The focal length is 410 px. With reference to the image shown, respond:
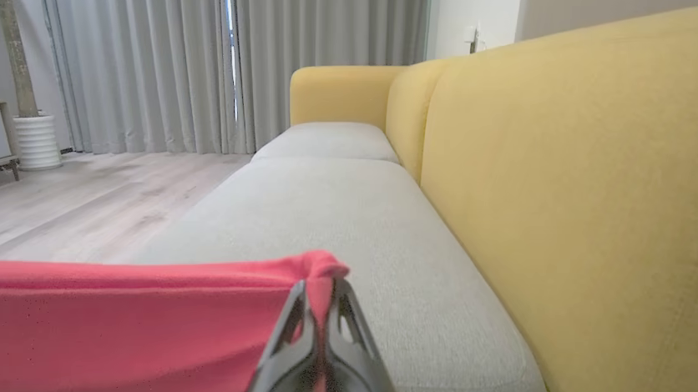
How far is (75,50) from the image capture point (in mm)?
3333

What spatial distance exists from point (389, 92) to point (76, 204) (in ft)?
5.860

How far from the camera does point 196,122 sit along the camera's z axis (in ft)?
11.389

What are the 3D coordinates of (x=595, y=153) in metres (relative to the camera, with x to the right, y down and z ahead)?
(0.240, -0.040, 0.427)

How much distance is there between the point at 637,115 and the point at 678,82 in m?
0.038

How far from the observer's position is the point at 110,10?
3.270 metres

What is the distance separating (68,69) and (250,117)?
1.553 m

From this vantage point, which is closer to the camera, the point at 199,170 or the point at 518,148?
the point at 518,148

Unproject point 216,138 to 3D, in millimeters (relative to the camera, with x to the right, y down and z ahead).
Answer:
(-1118, -487, 3502)

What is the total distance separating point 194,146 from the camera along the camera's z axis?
352.5 cm

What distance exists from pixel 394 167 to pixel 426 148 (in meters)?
0.130

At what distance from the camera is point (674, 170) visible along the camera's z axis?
13.13 inches

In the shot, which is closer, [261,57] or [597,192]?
[597,192]

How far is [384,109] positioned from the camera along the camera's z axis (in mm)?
2507

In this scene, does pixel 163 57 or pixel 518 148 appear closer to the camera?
pixel 518 148

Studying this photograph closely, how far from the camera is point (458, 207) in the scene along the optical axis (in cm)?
87.5

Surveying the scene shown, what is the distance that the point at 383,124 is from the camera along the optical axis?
8.267 feet

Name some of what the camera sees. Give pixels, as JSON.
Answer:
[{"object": "red cloth", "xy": [32, 351]}, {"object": "grey seat cushion", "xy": [351, 259]}]
